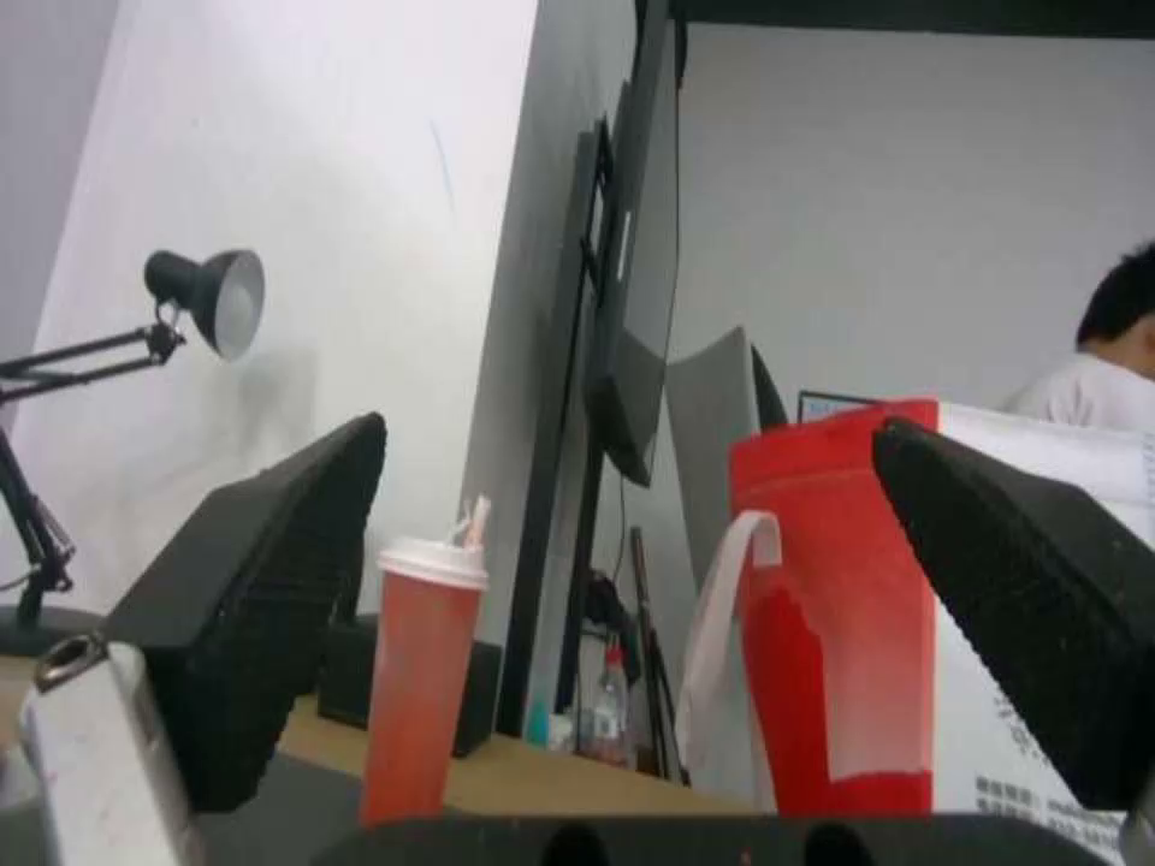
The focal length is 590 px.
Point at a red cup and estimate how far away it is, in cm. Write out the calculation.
Position in the image: (418, 680)
Edge pixels: (375, 658), (469, 665)
Span in the image = √((469 − 375)² + (665 − 658)²) = 94 px
True span ≈ 6.9 cm
Depth = focal length × true span / span in the image = 590 × 6.9 / 94 = 43.3 cm
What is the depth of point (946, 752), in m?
0.234
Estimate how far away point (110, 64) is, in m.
1.098
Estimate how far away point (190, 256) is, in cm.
103.9
